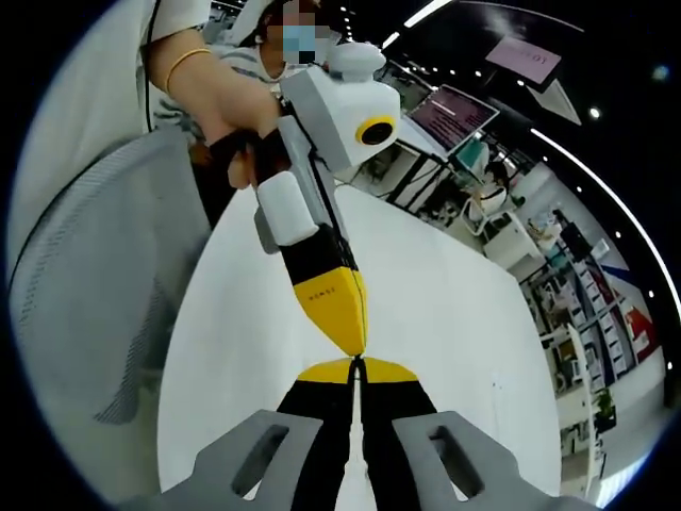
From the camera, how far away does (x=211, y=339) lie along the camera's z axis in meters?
0.20

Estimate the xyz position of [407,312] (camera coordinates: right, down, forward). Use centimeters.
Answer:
(9.5, 9.3, 37.7)

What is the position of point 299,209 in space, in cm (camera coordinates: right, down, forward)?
(-2.3, -2.2, 9.5)

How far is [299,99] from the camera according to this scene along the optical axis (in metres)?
0.10

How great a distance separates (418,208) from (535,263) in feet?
8.17

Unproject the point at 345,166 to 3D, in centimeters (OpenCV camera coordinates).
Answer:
(-0.5, -7.1, 16.3)

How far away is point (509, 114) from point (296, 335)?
82.25 inches

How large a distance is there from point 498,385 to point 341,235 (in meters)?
0.52

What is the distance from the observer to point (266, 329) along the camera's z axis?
0.787ft

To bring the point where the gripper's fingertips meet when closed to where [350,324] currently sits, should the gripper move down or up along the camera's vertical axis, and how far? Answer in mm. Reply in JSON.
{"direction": "up", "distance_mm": 31}

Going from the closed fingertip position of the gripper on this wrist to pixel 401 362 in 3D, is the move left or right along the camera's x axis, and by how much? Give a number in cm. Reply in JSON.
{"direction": "right", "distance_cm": 6.9}

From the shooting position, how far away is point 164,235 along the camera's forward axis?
0.593ft

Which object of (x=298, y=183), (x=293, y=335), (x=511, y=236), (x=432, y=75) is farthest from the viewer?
(x=432, y=75)

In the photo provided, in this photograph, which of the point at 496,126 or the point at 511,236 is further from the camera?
the point at 511,236

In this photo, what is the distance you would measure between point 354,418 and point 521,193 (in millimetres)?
6090

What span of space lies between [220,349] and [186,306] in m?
0.06

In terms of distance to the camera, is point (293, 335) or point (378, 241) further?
point (378, 241)

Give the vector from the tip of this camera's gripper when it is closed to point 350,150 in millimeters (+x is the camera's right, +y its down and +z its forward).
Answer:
(-5, -137, 19)

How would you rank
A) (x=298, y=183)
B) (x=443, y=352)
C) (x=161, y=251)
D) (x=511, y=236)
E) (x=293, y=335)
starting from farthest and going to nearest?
(x=511, y=236)
(x=443, y=352)
(x=293, y=335)
(x=161, y=251)
(x=298, y=183)

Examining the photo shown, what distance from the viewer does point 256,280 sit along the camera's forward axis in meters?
0.27

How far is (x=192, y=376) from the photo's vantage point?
0.527ft

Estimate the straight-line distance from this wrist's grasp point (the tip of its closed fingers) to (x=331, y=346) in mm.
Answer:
155

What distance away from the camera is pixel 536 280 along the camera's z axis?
3110 millimetres

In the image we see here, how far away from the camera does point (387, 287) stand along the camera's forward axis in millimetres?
389

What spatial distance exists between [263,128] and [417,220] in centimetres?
57.2

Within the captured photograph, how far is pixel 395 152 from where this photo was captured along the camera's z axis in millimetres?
2015

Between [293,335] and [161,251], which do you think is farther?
[293,335]
